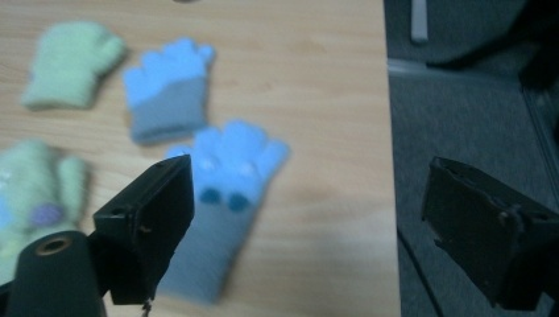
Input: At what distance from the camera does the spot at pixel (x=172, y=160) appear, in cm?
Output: Roughly 9.0 cm.
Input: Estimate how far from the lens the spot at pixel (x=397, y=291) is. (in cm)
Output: 16.4 cm, roughly.
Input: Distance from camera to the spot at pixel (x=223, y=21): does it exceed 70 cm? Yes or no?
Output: No
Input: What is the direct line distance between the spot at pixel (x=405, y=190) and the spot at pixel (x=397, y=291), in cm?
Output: About 80.6 cm, straight-line.
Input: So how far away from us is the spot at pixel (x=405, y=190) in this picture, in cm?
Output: Maybe 89.9 cm.
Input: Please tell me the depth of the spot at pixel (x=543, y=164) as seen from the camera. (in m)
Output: About 0.944 m.
